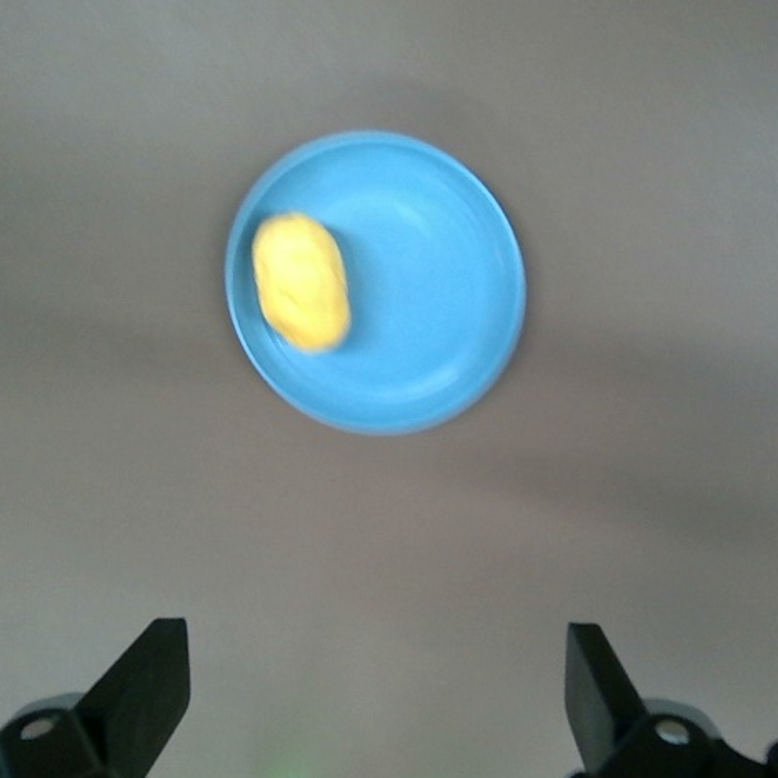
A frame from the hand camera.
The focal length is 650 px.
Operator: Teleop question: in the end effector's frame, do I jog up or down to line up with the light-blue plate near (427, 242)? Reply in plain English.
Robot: Move up.
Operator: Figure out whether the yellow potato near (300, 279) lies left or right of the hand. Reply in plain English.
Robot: Left, I think.
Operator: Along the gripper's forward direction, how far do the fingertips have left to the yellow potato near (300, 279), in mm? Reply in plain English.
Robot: Around 245 mm to go.
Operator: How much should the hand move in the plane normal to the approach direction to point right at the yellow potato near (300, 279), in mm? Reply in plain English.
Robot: The gripper should go 63 mm left and 108 mm up.
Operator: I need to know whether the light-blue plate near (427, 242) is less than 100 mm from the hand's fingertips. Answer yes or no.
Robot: no
